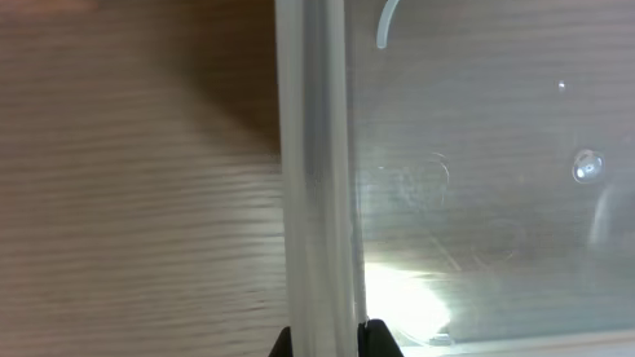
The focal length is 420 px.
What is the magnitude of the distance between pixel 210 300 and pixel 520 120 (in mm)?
134

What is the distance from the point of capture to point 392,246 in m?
0.157

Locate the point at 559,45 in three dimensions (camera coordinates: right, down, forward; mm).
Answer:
(81, -44, 135)

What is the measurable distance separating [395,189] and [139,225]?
0.304 ft

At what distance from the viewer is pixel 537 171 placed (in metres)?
0.149

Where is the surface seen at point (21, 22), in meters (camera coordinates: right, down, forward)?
(-0.088, -0.047, 0.133)

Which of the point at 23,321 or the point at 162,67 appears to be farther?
the point at 23,321

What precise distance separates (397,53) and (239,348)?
0.130 metres

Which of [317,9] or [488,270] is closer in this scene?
[317,9]

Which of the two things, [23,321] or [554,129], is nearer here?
[554,129]

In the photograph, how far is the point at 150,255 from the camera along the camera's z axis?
0.158m

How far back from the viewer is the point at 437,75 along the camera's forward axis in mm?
139

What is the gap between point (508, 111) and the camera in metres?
0.142

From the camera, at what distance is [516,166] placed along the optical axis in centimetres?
14.8

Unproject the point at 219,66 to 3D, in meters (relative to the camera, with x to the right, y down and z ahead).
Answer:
(-0.031, -0.036, 0.138)

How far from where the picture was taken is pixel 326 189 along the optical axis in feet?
0.492

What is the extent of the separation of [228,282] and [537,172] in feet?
0.404

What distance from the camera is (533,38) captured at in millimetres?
135

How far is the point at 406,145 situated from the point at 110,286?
4.80 inches

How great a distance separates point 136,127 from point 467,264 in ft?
0.426

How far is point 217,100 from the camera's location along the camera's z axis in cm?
14.1
